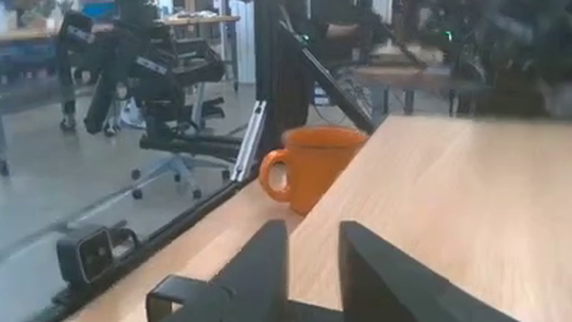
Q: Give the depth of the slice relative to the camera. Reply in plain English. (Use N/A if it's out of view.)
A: N/A
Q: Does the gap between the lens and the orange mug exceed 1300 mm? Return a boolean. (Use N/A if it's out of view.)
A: False
